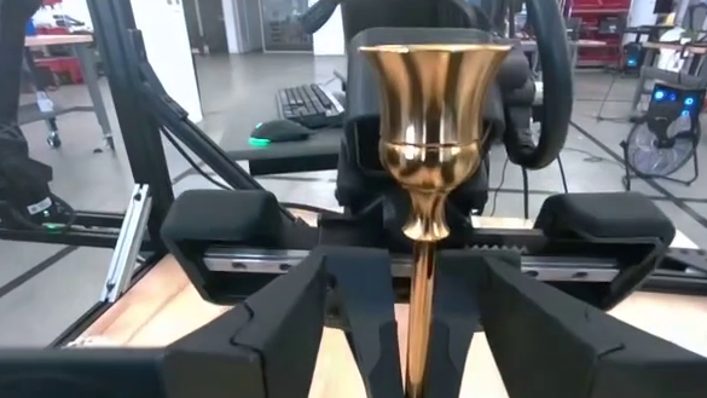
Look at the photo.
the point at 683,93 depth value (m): 3.01
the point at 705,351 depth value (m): 0.38
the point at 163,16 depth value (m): 3.30
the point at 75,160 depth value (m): 3.10
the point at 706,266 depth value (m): 0.48
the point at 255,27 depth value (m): 4.75
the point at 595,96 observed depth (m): 4.21
